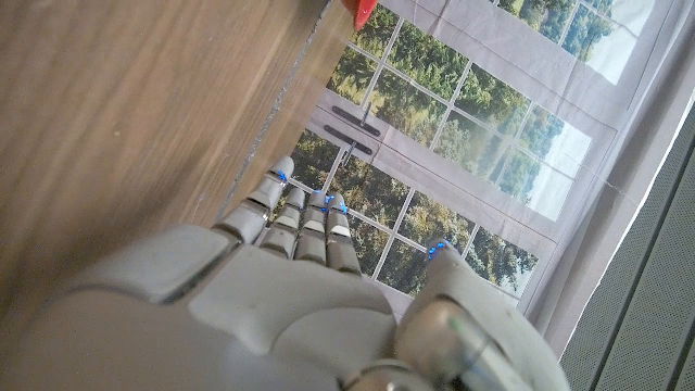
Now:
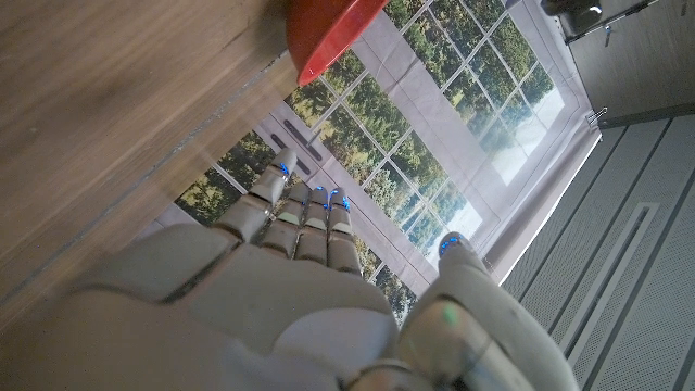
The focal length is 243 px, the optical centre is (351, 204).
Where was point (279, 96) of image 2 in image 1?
[320, 84]
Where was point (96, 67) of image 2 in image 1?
[154, 28]
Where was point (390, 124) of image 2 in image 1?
[444, 67]
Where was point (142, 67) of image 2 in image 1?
[201, 30]
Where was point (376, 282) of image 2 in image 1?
[473, 249]
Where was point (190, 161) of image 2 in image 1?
[262, 172]
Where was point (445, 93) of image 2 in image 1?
[501, 4]
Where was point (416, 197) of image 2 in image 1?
[497, 138]
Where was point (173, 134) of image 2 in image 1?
[244, 136]
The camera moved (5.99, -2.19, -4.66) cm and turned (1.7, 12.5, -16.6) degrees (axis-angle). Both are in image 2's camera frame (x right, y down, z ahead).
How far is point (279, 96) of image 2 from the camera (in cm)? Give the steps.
Same point in image 1: (320, 84)
Lens distortion: small, but non-square pixels can throw off triangulation
Depth by eye ≈ 53.7 cm
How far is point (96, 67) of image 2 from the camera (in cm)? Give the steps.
Same point in image 1: (154, 28)
Lens distortion: small, but non-square pixels can throw off triangulation
Depth by eye ≈ 13.7 cm
